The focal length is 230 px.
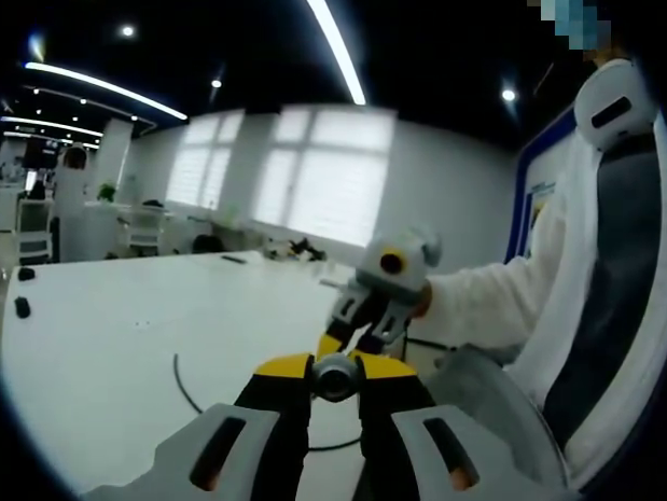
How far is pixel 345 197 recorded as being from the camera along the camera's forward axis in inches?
100.82

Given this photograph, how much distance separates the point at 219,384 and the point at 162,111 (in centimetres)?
512.0

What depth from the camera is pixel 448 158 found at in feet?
7.257

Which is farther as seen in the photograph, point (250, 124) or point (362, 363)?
point (250, 124)

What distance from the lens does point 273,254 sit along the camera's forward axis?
1.685 metres

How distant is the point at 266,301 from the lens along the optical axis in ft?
2.857

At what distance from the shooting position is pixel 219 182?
9.811 ft

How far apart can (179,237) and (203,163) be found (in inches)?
62.77

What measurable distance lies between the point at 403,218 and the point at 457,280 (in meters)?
2.228

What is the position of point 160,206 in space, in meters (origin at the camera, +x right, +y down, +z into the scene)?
(-2.594, -0.668, 2.648)

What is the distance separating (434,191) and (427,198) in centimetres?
12.7

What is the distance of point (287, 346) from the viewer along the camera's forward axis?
58.7cm

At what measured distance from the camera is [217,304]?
0.710 metres

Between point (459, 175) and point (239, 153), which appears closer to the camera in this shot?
point (459, 175)

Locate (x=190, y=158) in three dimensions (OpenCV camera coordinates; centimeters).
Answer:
(-247.1, -158.8, 314.9)

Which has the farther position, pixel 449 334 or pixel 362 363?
pixel 449 334

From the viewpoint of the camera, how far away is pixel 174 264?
3.054ft
